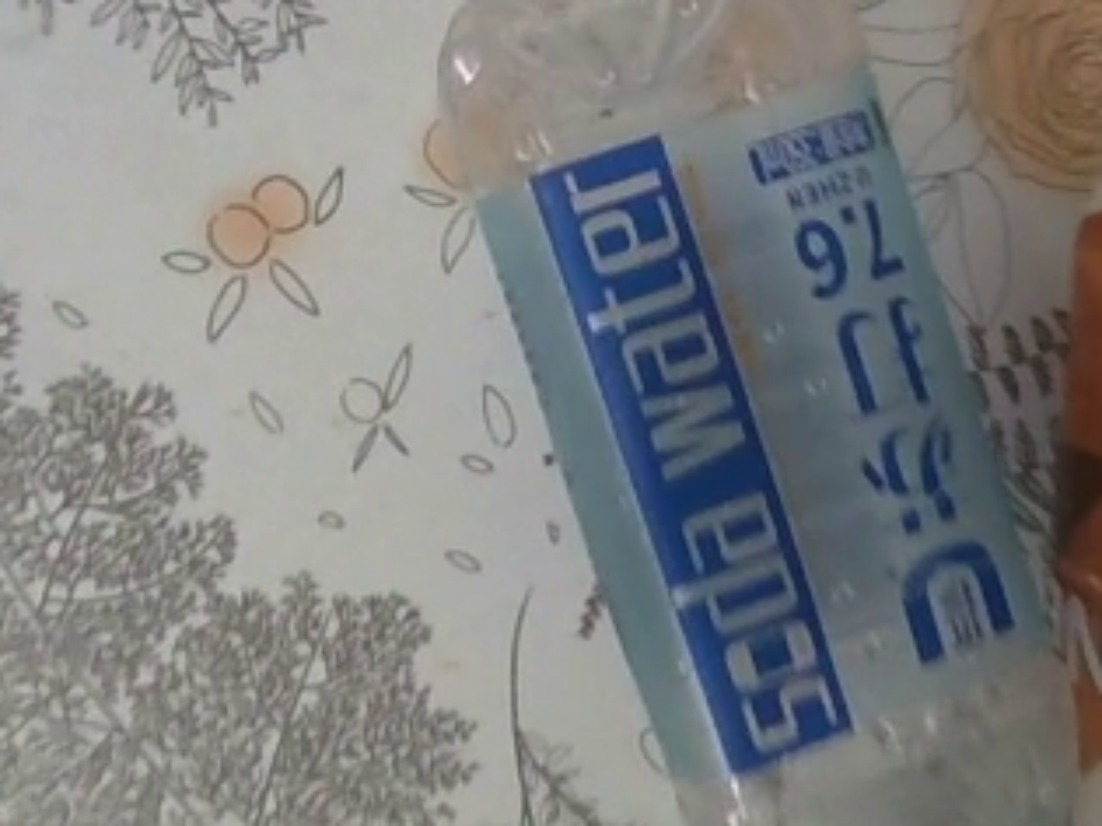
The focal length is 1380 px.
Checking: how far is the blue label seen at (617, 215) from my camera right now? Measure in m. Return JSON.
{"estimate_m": 0.158}
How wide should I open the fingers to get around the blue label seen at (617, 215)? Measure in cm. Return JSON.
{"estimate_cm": 1.6}
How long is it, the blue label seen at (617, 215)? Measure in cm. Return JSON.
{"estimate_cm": 7.4}
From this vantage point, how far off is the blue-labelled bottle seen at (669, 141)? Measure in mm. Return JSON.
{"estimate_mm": 158}
